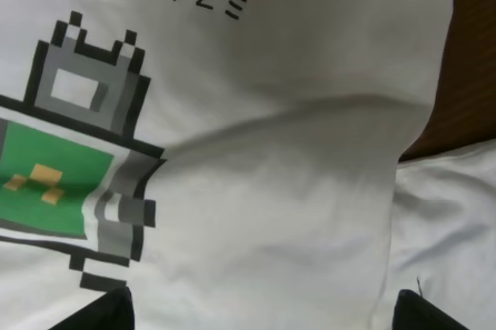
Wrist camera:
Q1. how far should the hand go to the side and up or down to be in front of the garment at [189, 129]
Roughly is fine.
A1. That's 4 centimeters left and 2 centimeters up.

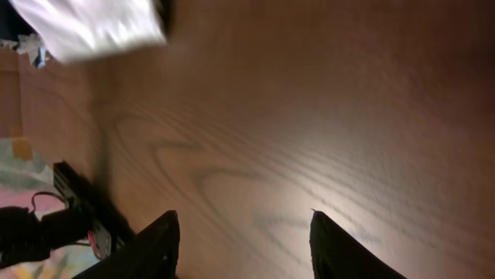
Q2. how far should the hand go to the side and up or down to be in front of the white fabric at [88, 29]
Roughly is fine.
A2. That's 20 centimeters left and 7 centimeters up.

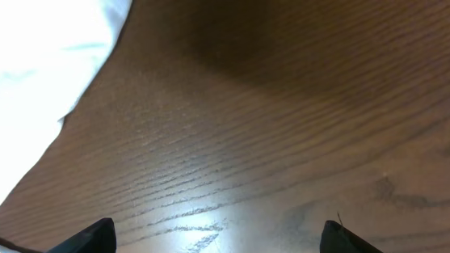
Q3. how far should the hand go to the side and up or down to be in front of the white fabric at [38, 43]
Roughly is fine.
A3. That's 12 centimeters left and 6 centimeters up.

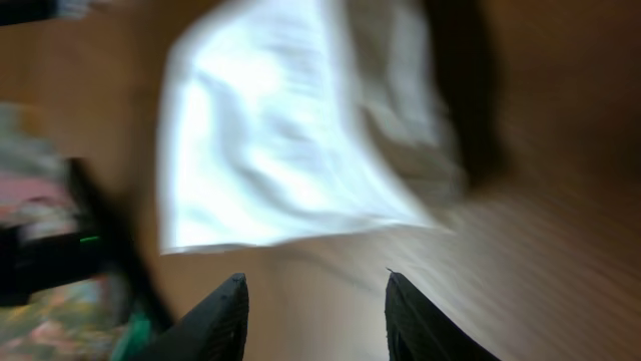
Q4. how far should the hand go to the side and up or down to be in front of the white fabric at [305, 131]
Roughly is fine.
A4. That's 1 centimeter left and 2 centimeters up.

